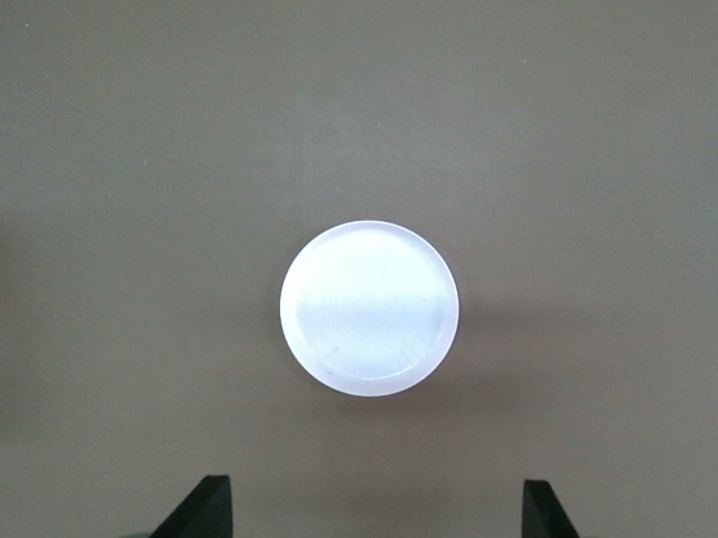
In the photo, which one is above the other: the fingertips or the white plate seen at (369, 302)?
The white plate seen at (369, 302) appears above the fingertips in the photo.

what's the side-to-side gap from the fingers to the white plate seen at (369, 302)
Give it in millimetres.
Maybe 33 mm left.

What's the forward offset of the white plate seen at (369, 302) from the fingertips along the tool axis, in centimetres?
36.9 cm along the approach axis.

